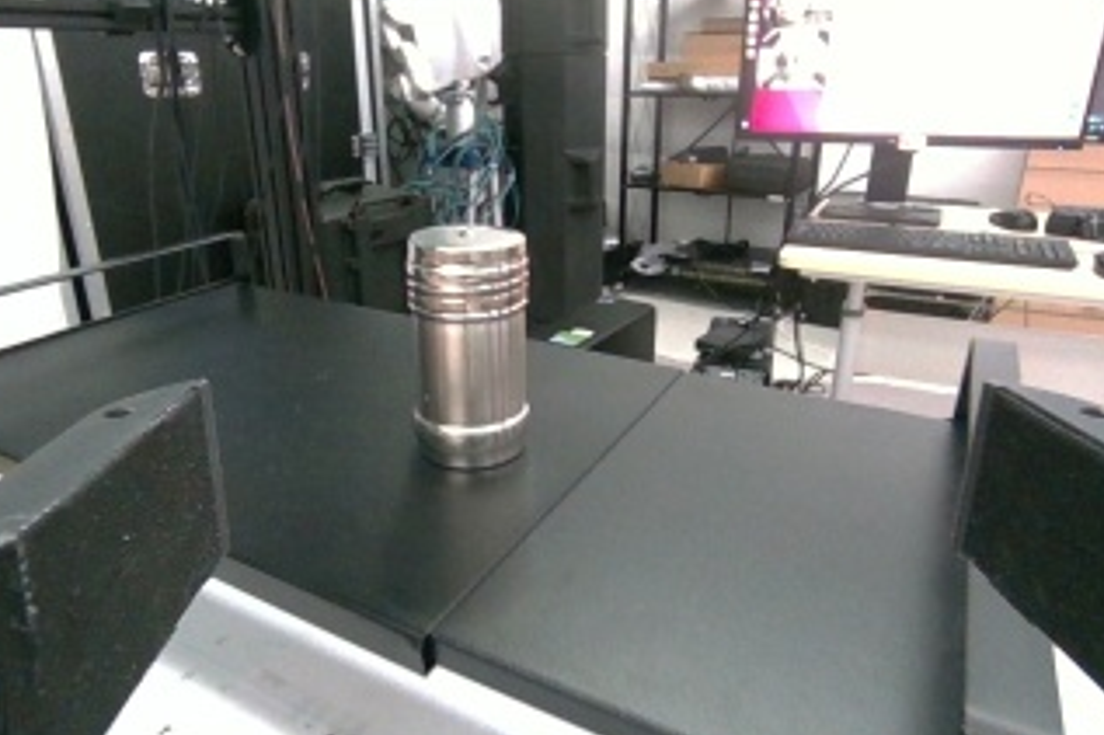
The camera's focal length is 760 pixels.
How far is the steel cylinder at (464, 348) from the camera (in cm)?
25.3
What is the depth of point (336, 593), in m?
0.205
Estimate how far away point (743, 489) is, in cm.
25.5
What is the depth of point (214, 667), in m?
0.377
